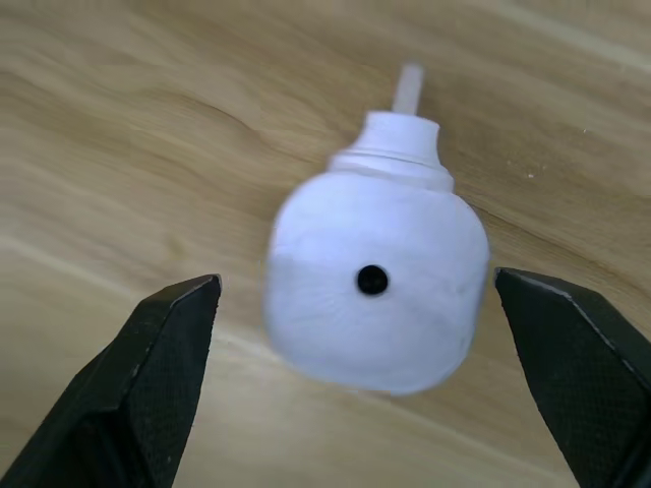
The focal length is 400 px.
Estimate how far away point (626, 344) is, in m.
0.063
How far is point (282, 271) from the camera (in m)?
0.101
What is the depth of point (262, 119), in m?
0.137
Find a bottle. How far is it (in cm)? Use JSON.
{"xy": [378, 258], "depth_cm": 9.0}
